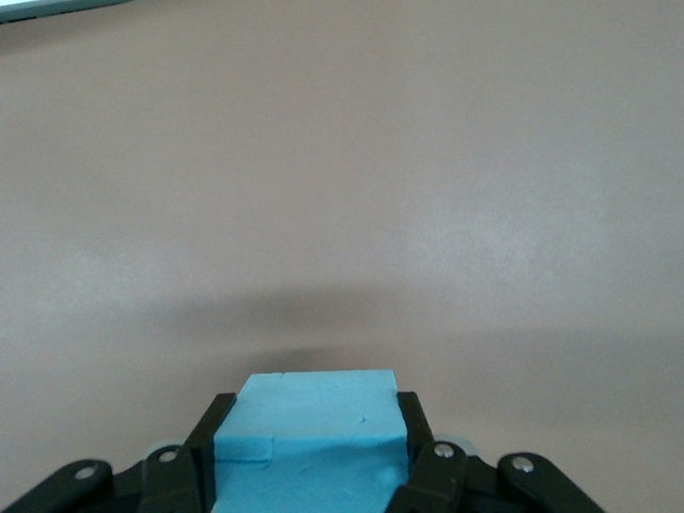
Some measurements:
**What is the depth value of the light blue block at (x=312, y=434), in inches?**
5.0 in

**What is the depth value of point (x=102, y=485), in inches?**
4.0 in

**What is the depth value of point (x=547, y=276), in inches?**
11.8 in

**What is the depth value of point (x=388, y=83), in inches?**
12.6 in

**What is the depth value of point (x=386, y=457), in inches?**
4.9 in

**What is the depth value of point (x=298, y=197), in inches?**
12.9 in

